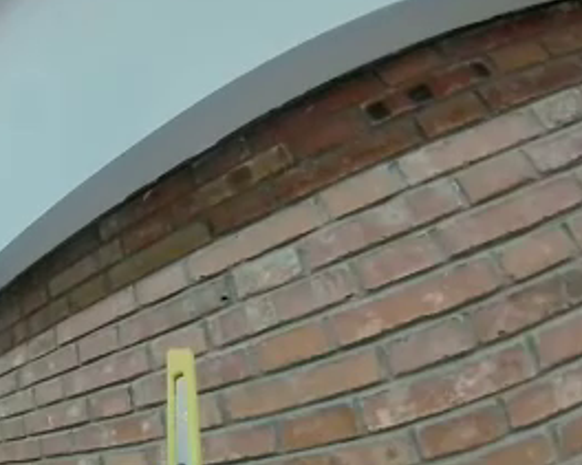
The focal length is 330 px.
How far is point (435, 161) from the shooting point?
0.503 metres

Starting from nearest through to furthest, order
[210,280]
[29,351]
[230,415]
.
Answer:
[230,415], [210,280], [29,351]

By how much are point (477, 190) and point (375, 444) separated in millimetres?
367

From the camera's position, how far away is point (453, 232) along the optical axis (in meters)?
0.464

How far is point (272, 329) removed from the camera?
47.4 centimetres

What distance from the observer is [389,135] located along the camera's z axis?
53.3 cm

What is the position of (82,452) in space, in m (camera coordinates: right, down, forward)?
(-0.388, 0.421, 0.459)

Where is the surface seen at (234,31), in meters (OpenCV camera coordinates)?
(-0.070, -0.309, 0.493)

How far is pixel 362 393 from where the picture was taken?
416mm

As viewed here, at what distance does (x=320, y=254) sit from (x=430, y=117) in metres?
0.272

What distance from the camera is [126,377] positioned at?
49.5 cm

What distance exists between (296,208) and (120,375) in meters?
0.424

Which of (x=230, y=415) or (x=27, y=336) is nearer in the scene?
(x=230, y=415)

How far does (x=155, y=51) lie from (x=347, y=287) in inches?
19.58

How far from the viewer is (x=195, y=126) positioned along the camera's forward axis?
19.80 inches

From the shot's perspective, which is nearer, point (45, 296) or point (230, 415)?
point (230, 415)

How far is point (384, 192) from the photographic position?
1.657 feet
